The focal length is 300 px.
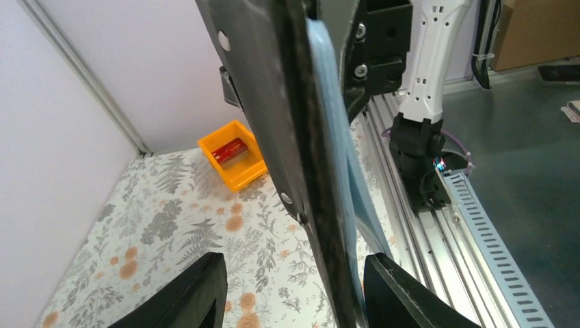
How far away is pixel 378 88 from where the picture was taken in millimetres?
175

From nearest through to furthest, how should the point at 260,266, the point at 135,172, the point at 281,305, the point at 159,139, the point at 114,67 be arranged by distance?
the point at 281,305 < the point at 260,266 < the point at 114,67 < the point at 135,172 < the point at 159,139

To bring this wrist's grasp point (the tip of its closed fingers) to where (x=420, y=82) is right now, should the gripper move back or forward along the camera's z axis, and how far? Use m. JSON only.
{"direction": "forward", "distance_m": 0.380}

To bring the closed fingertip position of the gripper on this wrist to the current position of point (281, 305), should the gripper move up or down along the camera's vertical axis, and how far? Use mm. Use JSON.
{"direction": "down", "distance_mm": 203}

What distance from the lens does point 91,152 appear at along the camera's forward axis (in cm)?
77.0

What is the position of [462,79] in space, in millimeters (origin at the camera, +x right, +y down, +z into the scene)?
(468, -228, 802)

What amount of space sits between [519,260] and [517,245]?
0.083 feet

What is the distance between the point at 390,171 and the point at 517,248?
0.848 feet

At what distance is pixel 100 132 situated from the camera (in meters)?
0.82

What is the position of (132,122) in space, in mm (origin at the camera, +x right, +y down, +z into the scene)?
(-486, -124, 900)

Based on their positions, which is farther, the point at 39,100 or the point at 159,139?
the point at 159,139

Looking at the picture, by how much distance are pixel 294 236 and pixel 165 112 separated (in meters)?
0.56

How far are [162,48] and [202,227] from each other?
464mm

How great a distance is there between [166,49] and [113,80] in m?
0.19

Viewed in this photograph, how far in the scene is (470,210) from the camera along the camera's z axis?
1.735 feet

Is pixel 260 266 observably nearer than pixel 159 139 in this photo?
Yes

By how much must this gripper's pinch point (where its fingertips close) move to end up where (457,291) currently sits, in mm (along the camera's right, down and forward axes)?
(250, 159, 348)

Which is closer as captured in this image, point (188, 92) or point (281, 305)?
point (281, 305)

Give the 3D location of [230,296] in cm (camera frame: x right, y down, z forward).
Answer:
(-10.8, 23.7, 52.4)

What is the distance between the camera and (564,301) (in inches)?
15.83

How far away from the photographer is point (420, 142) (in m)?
0.51

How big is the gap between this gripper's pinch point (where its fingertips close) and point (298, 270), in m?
0.46

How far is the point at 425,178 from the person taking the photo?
57.9cm

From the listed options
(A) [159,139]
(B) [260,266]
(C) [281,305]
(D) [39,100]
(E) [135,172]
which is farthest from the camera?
(A) [159,139]

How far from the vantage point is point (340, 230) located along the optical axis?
73mm

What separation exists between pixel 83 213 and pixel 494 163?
0.93 meters

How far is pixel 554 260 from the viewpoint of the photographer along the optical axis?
17.32 inches
